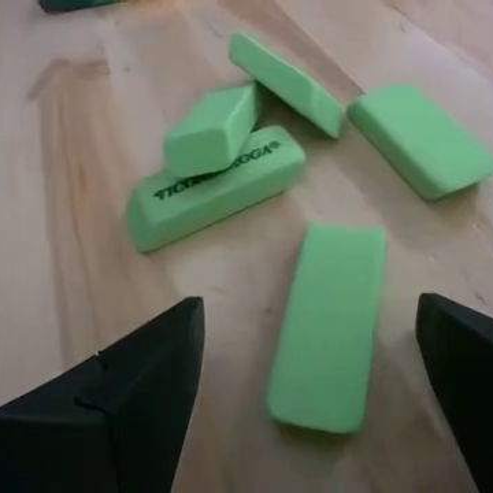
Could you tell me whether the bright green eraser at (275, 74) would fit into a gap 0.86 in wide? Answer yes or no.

yes

